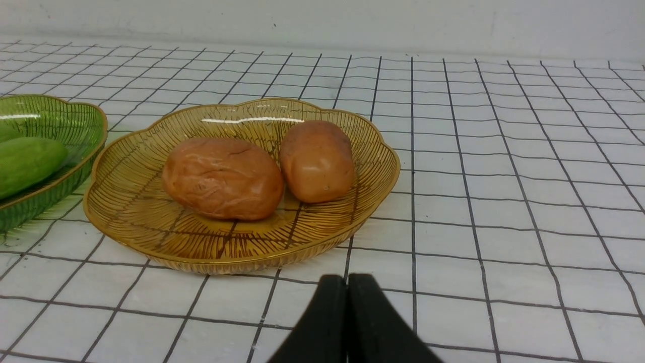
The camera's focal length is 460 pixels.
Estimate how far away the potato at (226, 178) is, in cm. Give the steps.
True size ≈ 9.2 cm
Edge pixels: (162, 175), (283, 181)
Size in the image = √((283 − 162)² + (181 − 175)²) = 121 px
Distance = focal length × true size / size in the image = 460 × 9.2 / 121 = 35.0 cm
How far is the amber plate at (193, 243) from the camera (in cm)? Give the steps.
True size ≈ 24.2 cm
Edge pixels: (83, 204), (399, 169)
Size in the image = √((399 − 83)² + (204 − 169)²) = 318 px
Distance = focal length × true size / size in the image = 460 × 24.2 / 318 = 35.0 cm
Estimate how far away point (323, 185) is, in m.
0.353
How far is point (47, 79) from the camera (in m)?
0.637
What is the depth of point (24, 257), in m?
0.341
